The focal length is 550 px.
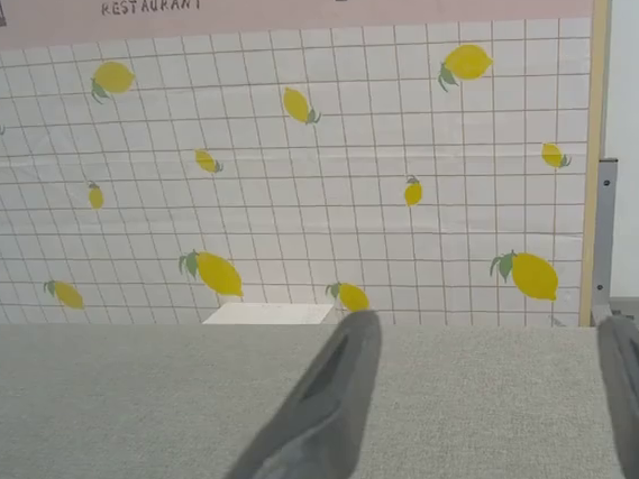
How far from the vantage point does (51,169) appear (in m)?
1.07

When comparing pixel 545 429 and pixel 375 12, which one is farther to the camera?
pixel 375 12

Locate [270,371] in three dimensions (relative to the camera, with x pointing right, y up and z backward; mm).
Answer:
(-34, -96, -410)

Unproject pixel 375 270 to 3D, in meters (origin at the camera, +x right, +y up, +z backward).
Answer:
(0.092, -0.053, -0.921)

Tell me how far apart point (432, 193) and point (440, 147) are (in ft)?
0.24

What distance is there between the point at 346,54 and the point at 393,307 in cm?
40.4

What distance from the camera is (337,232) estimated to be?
923 mm

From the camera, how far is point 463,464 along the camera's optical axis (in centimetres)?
27.7

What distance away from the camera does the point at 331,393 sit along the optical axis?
0.09m

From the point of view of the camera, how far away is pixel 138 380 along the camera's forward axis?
424mm

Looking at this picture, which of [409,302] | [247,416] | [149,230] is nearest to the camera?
[247,416]

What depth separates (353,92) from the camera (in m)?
0.84

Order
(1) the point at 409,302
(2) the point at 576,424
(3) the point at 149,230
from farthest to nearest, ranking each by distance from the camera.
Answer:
1. (3) the point at 149,230
2. (1) the point at 409,302
3. (2) the point at 576,424

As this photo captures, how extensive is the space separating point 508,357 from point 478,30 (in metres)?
0.53

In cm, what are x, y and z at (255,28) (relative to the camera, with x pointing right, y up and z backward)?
(-8.6, 30.1, -86.0)

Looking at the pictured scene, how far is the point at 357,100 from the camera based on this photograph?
0.84 m

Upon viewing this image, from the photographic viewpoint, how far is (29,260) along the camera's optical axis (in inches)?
45.96

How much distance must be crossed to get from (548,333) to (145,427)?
0.926ft

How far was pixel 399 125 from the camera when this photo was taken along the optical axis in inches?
32.56

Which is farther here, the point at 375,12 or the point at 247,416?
the point at 375,12

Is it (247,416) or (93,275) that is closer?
(247,416)

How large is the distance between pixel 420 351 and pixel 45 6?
85.4 centimetres

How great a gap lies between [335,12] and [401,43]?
0.10 m
